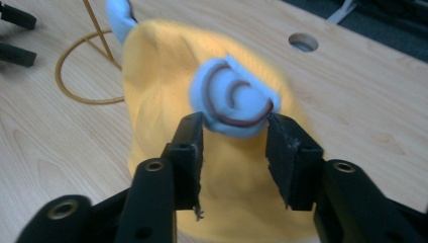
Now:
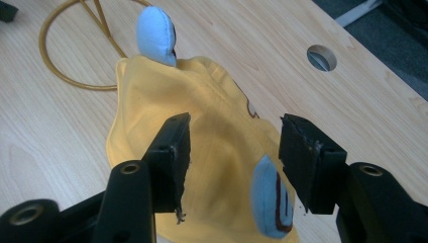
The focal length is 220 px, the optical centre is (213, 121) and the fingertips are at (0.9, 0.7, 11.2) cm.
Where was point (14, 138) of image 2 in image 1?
[41, 154]
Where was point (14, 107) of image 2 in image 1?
[39, 130]
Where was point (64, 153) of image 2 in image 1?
[86, 160]
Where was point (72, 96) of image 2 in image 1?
[87, 112]
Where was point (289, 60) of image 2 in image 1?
[273, 49]
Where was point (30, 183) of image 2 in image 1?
[60, 191]
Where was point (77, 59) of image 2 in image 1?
[87, 83]
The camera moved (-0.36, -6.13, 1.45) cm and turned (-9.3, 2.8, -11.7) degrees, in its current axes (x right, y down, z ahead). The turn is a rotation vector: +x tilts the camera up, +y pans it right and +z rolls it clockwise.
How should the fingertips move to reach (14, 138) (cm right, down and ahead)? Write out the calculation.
In image 1: (41, 154)
Lens distortion: small
Corrected for the turn = (41, 154) rotated by (9.3, -2.8, 11.7) degrees = (23, 81)
Disparity in y = 81 − 138 = -57 px
Pixels from centre = 81 − 121 = -40 px
Depth = (focal length × move down − pixels from centre × move ahead) ÷ disparity = (220 × (-6.13) − (-40) × 1.45) ÷ (-57) = (-1348.6 − (-58)) ÷ (-57) = -1290.6 ÷ (-57) = 22.6 cm
Right of the camera ≈ -20.6 cm
Down from the camera ≈ 1.8 cm
From the fingertips = (right, down, depth) − fingertips = (-20.6, 1.8, 22.6) − (0.9, 0.7, 11.2) = (-21.5, 1.1, 11.4) cm
If I closed now, would that point be between the fingertips? no
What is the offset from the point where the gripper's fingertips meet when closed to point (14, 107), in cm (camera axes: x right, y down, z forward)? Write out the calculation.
In image 1: (39, 130)
Lens distortion: small
Corrected for the turn = (39, 130) rotated by (9.3, -2.8, 11.7) degrees = (23, 55)
Disparity in y = 55 − 107 = -52 px
Pixels from centre = 55 − 121 = -66 px
Depth = (focal length × move down − pixels from centre × move ahead) ÷ disparity = (220 × (-6.13) − (-66) × 1.45) ÷ (-52) = (-1348.6 − (-95.7)) ÷ (-52) = -1252.9 ÷ (-52) = 24.1 cm
Right of the camera ≈ -22.0 cm
Down from the camera ≈ -1.5 cm
From the fingertips = (right, down, depth) − fingertips = (-22.0, -1.5, 24.1) − (0.9, 0.7, 11.2) = (-22.9, -2.2, 12.9) cm
If I closed now, would that point be between the fingertips? no
